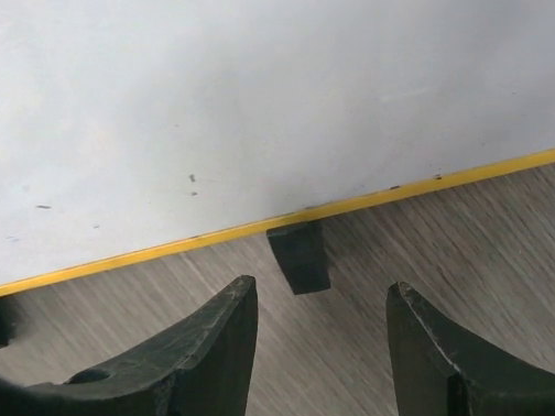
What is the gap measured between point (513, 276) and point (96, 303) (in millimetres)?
163

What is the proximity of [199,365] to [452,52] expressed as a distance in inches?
3.39

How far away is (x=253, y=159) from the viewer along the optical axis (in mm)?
130

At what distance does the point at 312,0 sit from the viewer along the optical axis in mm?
101

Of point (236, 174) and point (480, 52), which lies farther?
point (236, 174)

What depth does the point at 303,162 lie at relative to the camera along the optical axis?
131mm

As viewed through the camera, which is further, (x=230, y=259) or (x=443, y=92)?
(x=230, y=259)

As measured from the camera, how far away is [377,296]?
0.17m

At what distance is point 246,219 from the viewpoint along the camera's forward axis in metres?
0.15

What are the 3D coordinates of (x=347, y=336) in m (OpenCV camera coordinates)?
(0.027, 0.048, 0.176)

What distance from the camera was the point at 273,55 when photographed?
11.0cm

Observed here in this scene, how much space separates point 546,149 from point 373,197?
0.165 feet

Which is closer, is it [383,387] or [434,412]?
[434,412]

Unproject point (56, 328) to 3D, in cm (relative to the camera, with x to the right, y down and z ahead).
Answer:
(-9.1, 5.1, 20.6)

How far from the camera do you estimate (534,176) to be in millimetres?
155

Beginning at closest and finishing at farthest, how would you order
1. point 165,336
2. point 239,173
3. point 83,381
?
point 83,381 → point 165,336 → point 239,173

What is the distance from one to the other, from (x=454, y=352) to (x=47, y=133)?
109 mm

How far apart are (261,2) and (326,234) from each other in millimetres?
92

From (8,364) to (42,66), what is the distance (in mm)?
154

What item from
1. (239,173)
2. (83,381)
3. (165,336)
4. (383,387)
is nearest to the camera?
(83,381)

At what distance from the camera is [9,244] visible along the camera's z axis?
0.15 meters

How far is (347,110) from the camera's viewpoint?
119 mm

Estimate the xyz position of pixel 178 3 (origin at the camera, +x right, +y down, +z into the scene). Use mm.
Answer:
(-20, -42, 103)
